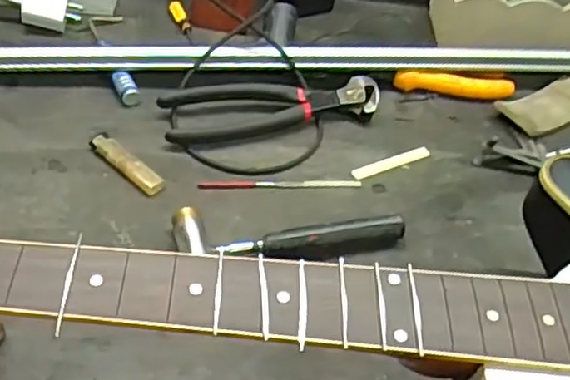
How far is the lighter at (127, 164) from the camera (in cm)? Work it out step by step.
Edge pixels: (93, 136), (160, 191)
Real size parallel to the image plane ≈ 7.4 cm
Size in pixels = √((160 - 93)² + (191 - 136)²) = 87 px
Focal length ≈ 640 px
Depth = focal length · real size / size in pixels = 640 · 7.4 / 87 = 54.4 cm
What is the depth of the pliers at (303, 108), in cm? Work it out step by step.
Edge pixels: (156, 105), (378, 85)
Real size parallel to the image plane ≈ 20.6 cm
Size in pixels = √((378 - 156)² + (105 - 85)²) = 223 px
Depth = focal length · real size / size in pixels = 640 · 20.6 / 223 = 59.1 cm
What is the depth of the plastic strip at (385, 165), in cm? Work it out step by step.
Edge pixels: (352, 176), (428, 151)
Real size parallel to the image plane ≈ 7.2 cm
Size in pixels = √((428 - 352)² + (176 - 151)²) = 80 px
Depth = focal length · real size / size in pixels = 640 · 7.2 / 80 = 57.6 cm
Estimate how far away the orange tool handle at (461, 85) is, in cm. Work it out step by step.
Edge pixels: (393, 80), (515, 91)
Real size parallel to the image plane ≈ 12.2 cm
Size in pixels = √((515 - 393)² + (91 - 80)²) = 122 px
Depth = focal length · real size / size in pixels = 640 · 12.2 / 122 = 64.0 cm
